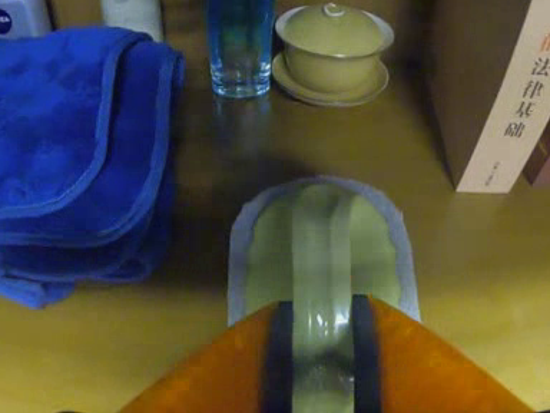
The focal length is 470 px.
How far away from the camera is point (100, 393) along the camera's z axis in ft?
0.653

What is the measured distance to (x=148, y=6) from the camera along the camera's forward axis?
0.305 m

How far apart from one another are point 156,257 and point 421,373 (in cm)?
16.3

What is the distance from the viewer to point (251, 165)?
0.305 metres

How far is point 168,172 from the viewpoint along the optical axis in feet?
0.871

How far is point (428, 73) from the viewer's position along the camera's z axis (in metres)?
0.354

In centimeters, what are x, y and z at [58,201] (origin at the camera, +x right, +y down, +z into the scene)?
(-10.1, 0.1, 20.4)

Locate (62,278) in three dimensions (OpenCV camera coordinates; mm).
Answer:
(-101, 43, 206)

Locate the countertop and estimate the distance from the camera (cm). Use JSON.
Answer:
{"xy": [519, 290], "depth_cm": 23.7}

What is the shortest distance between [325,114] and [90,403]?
0.270 metres

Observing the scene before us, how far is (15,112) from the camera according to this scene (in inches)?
8.38

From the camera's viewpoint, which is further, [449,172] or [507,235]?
[449,172]

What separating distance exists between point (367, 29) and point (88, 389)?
1.009 feet

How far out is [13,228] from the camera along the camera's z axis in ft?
0.667

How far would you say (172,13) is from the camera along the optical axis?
0.341 m

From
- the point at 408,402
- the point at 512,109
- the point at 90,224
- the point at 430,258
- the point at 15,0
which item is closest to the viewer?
the point at 408,402

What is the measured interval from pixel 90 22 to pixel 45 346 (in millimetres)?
291

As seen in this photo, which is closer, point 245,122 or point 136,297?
point 136,297
